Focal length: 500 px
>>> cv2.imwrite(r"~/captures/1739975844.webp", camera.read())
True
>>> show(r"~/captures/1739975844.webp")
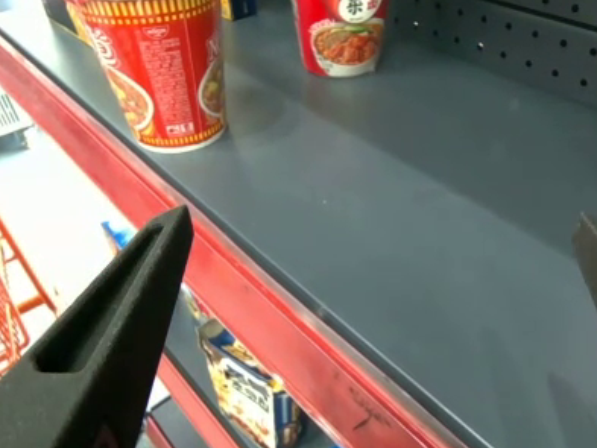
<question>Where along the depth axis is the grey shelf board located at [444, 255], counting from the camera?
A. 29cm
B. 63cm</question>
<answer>A.</answer>
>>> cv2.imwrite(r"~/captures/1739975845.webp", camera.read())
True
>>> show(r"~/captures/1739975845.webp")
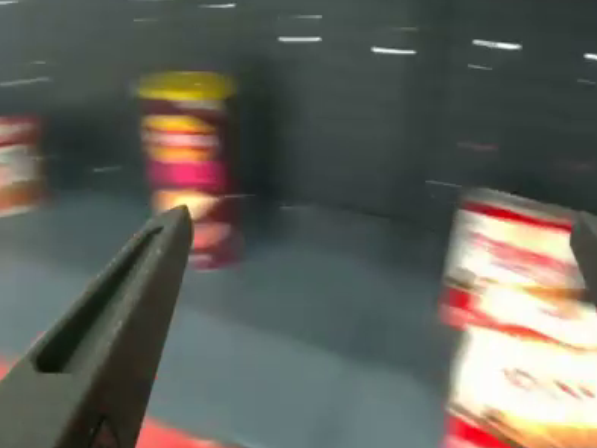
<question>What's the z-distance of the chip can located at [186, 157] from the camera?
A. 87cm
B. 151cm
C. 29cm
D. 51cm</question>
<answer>D.</answer>
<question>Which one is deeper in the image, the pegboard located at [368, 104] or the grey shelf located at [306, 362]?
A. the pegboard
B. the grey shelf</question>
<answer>A.</answer>
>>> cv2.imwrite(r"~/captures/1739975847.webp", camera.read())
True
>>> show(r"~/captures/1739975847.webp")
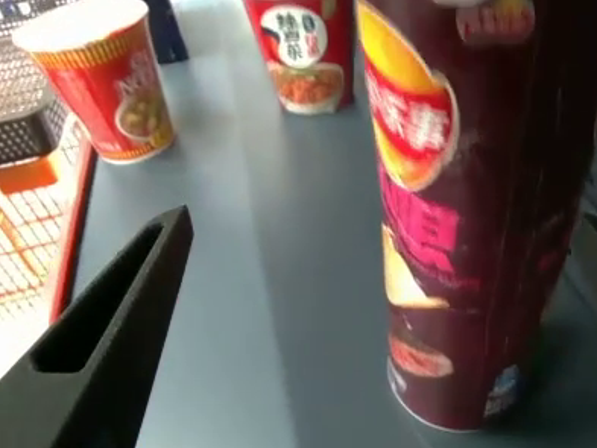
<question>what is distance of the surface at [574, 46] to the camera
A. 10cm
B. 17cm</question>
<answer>A.</answer>
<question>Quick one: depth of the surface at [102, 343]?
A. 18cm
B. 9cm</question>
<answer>B.</answer>
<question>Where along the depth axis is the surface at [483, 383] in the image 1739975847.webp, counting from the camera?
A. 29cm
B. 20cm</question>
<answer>B.</answer>
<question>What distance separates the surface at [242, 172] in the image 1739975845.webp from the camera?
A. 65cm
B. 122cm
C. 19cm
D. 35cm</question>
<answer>A.</answer>
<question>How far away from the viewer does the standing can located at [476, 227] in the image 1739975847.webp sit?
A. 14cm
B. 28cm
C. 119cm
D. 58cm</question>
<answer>A.</answer>
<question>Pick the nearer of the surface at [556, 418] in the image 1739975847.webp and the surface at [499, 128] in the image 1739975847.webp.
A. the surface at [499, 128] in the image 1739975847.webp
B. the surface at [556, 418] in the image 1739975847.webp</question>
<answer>A.</answer>
